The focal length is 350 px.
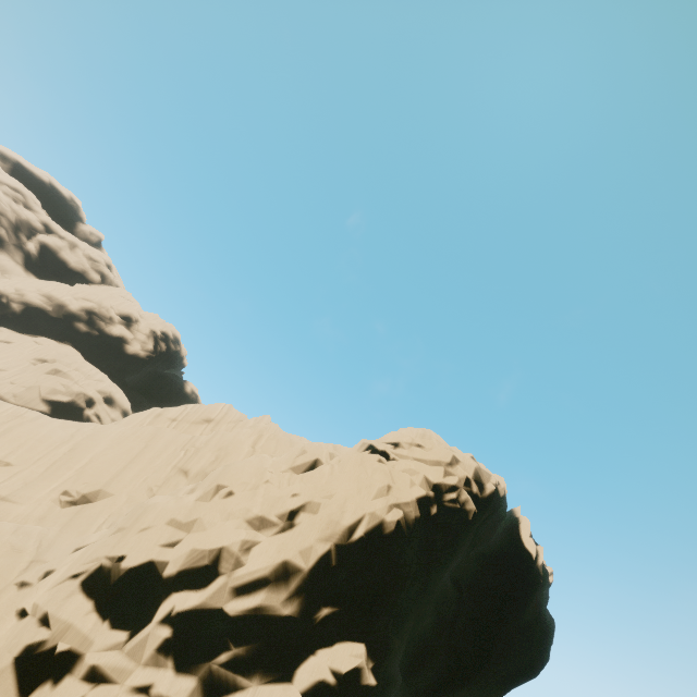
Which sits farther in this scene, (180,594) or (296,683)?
(180,594)

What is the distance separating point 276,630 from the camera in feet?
36.6

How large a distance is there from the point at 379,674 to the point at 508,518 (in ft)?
45.4

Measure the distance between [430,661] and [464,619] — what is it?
102 inches

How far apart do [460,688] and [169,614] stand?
11745 millimetres

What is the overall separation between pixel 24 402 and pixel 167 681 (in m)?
63.1

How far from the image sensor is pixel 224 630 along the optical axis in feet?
37.1

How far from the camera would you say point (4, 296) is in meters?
68.5

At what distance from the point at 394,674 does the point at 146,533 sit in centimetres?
1001

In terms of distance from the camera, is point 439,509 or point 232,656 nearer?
point 232,656

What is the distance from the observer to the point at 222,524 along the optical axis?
13.3 meters

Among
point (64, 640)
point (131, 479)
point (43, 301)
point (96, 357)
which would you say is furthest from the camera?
point (96, 357)

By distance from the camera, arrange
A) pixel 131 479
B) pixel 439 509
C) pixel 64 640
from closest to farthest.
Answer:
pixel 64 640
pixel 439 509
pixel 131 479

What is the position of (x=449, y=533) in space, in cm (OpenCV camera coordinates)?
(449, 822, 1552)

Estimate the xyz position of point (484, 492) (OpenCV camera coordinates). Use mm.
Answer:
(6833, 7272, 17562)

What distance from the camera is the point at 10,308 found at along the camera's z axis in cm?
6838

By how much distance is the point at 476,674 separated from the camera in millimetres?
13953

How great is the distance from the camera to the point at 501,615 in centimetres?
1554

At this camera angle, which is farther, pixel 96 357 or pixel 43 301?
pixel 96 357

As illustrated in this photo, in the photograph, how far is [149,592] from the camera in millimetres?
12094

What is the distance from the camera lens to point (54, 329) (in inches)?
2938

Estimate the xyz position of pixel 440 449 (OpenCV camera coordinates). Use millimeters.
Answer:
(4836, 5293, 18312)

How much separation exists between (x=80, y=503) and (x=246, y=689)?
1542 centimetres
